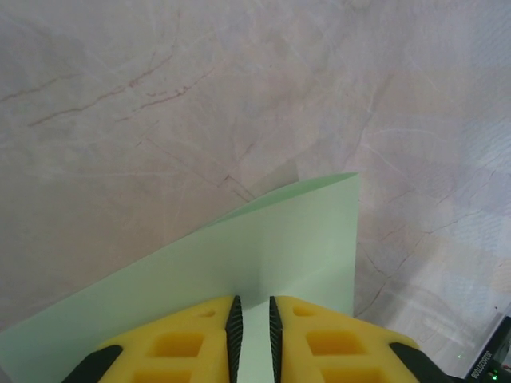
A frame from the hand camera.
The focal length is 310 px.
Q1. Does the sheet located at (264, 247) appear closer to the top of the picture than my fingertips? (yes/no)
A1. yes

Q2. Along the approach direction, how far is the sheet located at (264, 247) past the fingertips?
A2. 0.8 cm

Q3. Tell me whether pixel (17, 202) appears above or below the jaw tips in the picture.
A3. above

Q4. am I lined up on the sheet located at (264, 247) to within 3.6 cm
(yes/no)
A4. yes

